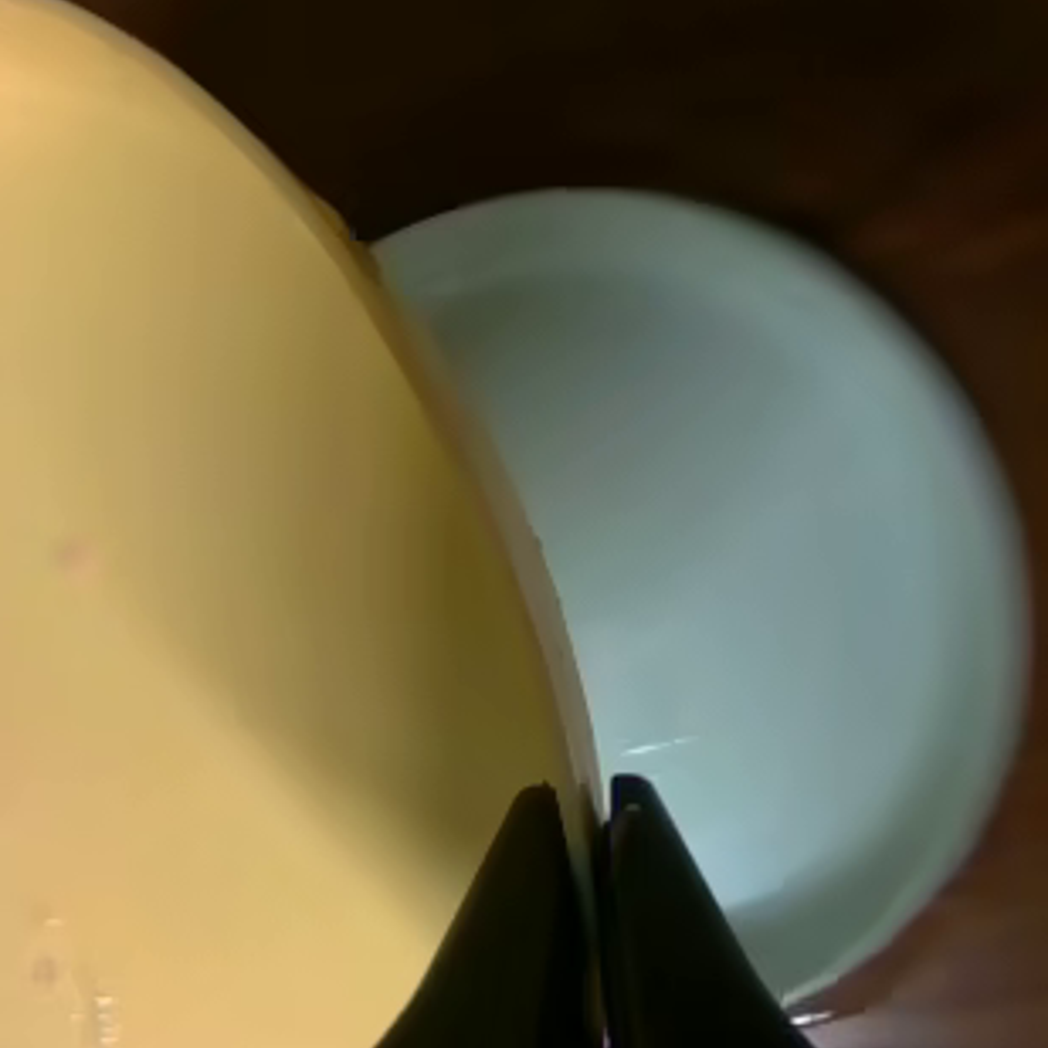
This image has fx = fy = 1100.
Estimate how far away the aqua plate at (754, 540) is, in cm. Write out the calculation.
Physical span ≈ 17.1 cm
Edge pixels: (613, 190), (924, 901)
Span in pixels = √((924 - 613)² + (901 - 190)²) = 776 px
Distance = focal length × physical span / span in pixels = 1100 × 17.1 / 776 = 24.2 cm
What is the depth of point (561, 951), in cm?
7.0
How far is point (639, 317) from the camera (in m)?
0.249
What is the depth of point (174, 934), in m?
0.123
